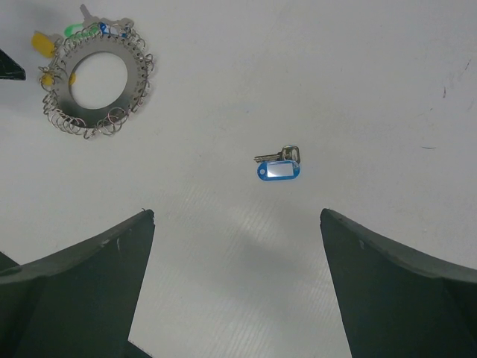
[request] In the frame, are the jaws right or left of the blue-tagged key at column 280, row 169?
[reply] left
[request] Would moving the gripper ahead by 9 cm leave its fingertips short of the silver key at column 291, row 152?
[reply] yes
[request] Left or right in the image: which way should the silver key at column 291, row 152 be moved to line up with the gripper?
[reply] left
